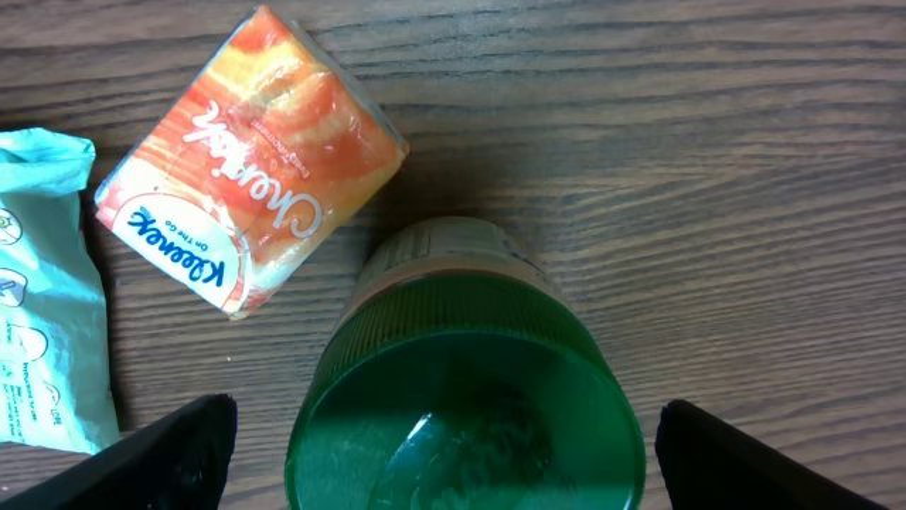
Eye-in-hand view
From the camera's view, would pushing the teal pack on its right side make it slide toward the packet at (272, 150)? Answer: no
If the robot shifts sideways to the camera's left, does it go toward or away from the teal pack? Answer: toward
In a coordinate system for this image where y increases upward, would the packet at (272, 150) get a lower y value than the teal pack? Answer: no
